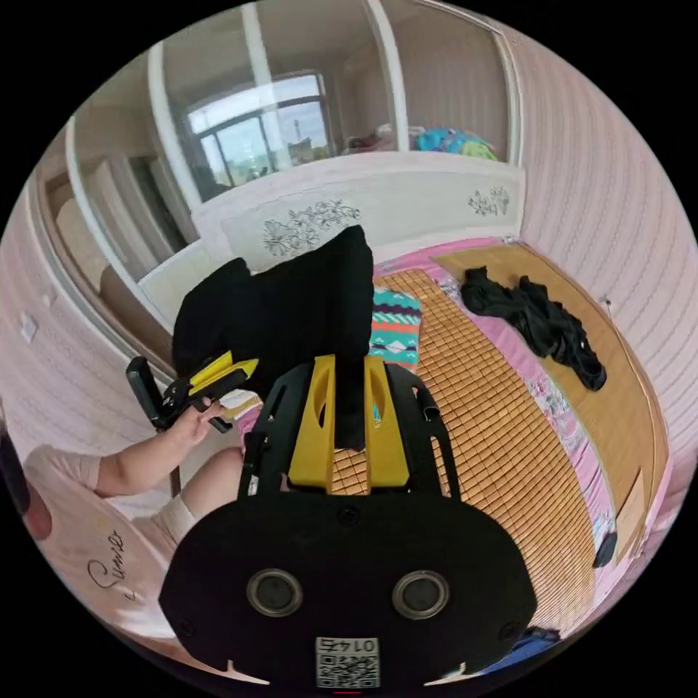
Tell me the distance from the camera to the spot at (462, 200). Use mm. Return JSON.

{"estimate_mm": 891}

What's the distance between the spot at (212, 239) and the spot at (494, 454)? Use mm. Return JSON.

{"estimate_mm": 1249}

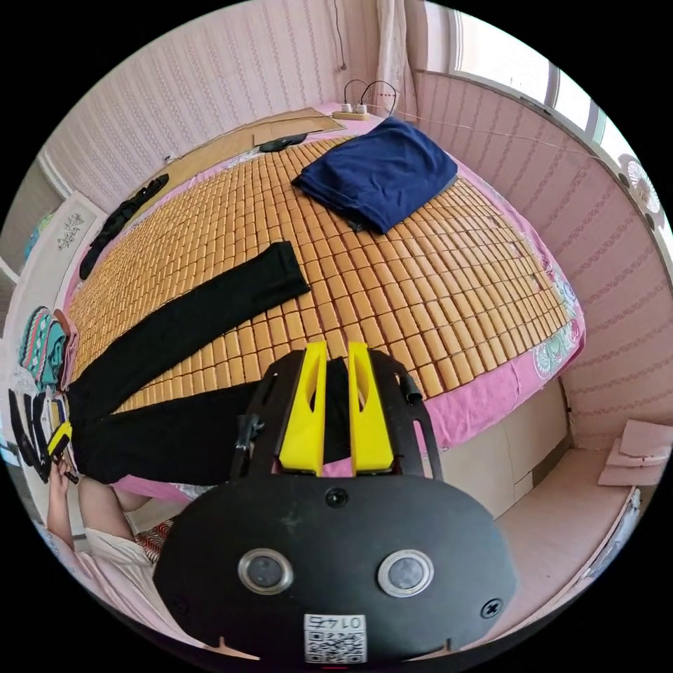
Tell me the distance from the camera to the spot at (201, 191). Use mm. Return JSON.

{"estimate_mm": 486}

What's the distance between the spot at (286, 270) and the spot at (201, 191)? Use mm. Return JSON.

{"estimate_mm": 616}

